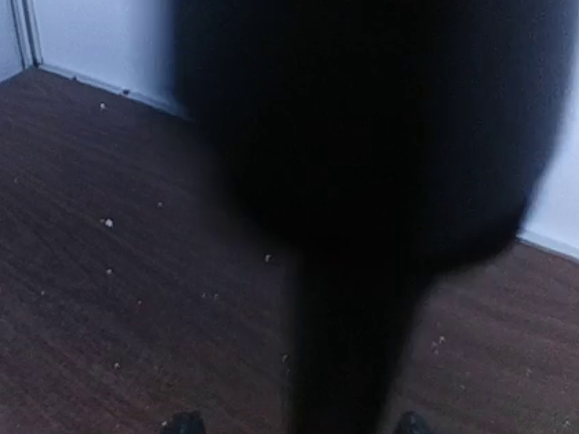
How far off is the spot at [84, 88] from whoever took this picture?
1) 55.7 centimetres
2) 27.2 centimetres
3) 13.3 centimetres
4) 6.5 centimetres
1)
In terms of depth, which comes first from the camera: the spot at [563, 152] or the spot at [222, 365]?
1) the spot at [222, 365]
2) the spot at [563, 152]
1)
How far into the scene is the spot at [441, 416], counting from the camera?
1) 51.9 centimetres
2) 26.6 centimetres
2)
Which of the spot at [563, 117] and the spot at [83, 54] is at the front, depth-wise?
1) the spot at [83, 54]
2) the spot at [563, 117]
2)
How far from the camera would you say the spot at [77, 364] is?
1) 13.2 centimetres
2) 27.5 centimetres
2)
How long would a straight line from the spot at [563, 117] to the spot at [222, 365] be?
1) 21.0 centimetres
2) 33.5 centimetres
2)
